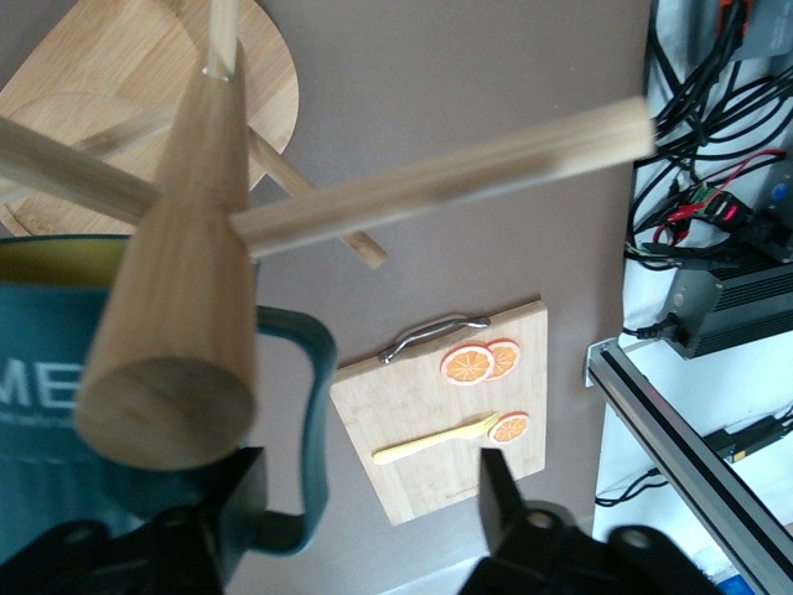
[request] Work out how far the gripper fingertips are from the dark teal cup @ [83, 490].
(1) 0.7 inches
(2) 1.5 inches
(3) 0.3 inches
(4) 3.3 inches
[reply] 4
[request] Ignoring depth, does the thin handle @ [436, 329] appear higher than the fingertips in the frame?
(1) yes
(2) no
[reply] 1
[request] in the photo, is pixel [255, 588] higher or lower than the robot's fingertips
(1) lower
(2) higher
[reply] 1
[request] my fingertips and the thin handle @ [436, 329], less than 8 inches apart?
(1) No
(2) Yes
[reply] 1
